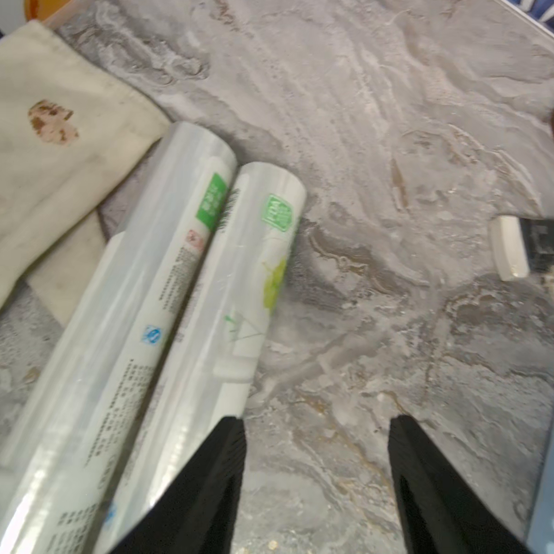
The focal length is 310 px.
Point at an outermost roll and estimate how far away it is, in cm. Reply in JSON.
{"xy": [205, 379], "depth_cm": 16.3}
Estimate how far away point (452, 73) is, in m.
0.327
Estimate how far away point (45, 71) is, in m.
0.227
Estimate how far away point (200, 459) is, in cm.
7.0
